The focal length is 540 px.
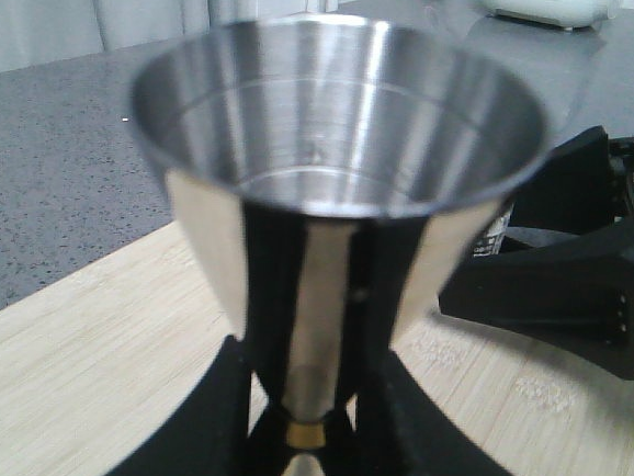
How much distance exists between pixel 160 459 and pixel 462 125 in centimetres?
6.8

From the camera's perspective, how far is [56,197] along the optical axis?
32.6cm

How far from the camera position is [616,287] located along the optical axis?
176mm

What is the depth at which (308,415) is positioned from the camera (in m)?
0.10

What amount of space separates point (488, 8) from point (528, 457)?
830 millimetres

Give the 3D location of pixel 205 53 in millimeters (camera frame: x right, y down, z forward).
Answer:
(-18, -30, 86)

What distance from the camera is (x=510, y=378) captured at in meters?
0.21

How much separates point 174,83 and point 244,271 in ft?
0.12

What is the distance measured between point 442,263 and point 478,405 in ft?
0.52

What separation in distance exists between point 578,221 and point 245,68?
21.9cm

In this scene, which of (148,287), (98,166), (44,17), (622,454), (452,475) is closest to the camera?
(452,475)

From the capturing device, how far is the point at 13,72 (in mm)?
493

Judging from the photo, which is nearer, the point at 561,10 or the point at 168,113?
the point at 168,113

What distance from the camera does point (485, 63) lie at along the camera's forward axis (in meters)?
0.09

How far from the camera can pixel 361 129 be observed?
10.4cm

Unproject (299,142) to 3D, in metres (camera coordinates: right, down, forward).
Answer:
(-0.003, -0.019, 0.106)

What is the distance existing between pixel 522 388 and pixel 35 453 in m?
0.17

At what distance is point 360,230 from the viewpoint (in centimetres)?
5.3

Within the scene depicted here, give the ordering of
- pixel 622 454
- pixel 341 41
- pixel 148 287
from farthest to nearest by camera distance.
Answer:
pixel 148 287 → pixel 622 454 → pixel 341 41

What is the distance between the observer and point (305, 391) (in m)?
0.09

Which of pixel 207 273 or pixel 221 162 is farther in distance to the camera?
pixel 221 162

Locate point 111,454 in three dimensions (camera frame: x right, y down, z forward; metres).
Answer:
(-0.065, 0.068, 0.172)

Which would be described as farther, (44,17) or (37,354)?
(44,17)
